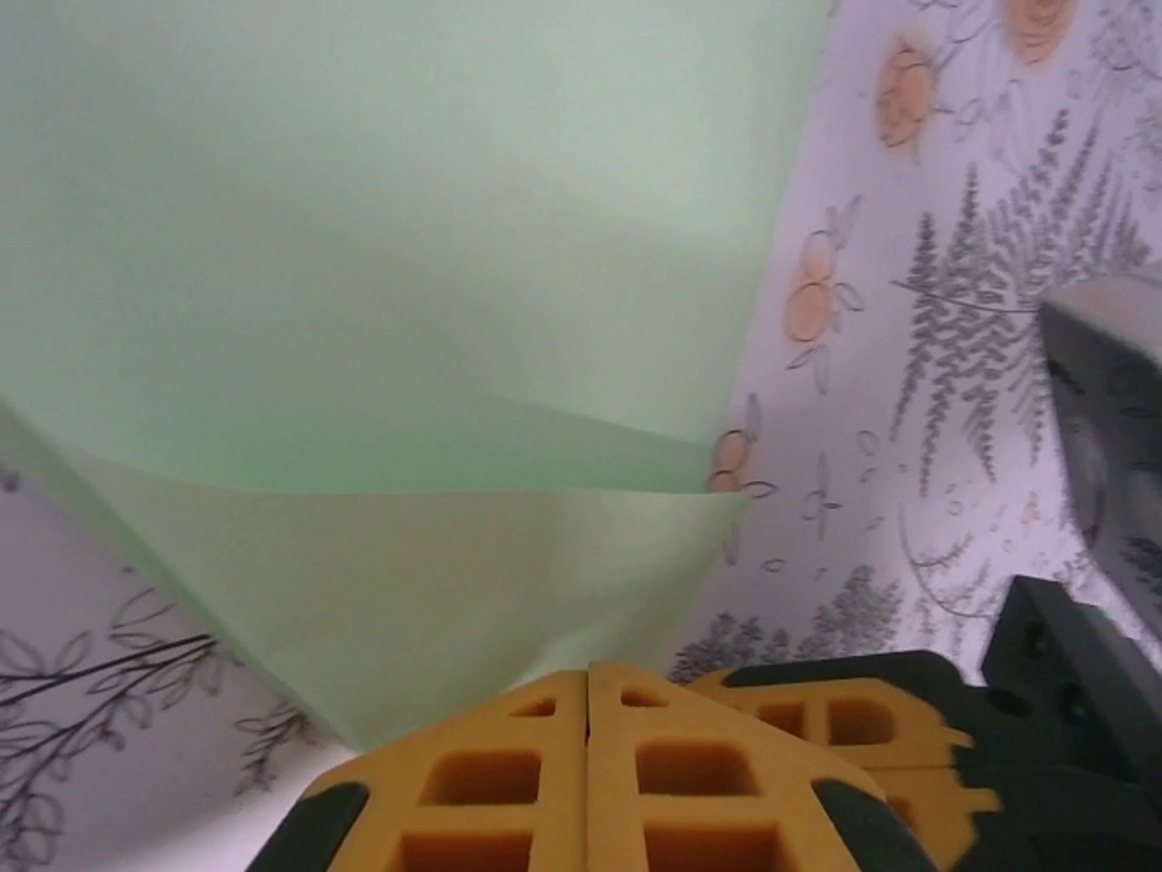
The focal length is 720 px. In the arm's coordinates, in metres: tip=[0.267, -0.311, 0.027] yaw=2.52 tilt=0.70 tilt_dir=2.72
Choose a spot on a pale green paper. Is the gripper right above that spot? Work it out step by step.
Pale green paper: at (382, 282)
Going straight down, the gripper lands at: (523, 652)
Gap right in the image ≈ -0.015 m
Gap up in the image ≈ 0.054 m
Image right, in the arm's axes = (cos(yaw), sin(yaw)) = (cos(2.52), sin(2.52)) = (-0.813, 0.582)
Image up, in the arm's axes = (-sin(yaw), cos(yaw)) = (-0.582, -0.813)
Move = gap right × image right + gap up × image up = -0.015 × (-0.813, 0.582) + 0.054 × (-0.582, -0.813) = (-0.019, -0.053) m
New position = tip + move = (0.267, -0.311) + (-0.019, -0.053) = (0.248, -0.364) m
Length of the move = √((-0.019)² + (-0.053)²) = 0.056 m
Lined up (within 0.02 m)? 0.056 ≥ 0.02, so no
